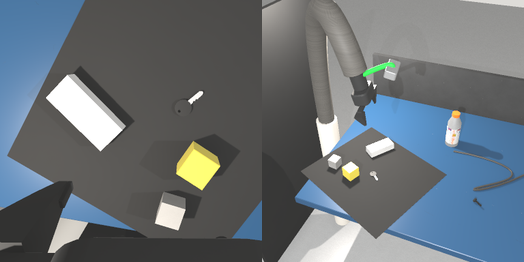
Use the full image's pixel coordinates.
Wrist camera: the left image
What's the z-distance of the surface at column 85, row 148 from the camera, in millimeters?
455 mm
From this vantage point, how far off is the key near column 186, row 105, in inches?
16.2 in
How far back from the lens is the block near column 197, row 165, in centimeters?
38.8 cm
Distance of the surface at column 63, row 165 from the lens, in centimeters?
46.8 cm
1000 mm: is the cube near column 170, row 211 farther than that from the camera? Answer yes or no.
no
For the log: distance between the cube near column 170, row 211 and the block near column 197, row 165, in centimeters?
8.0 cm
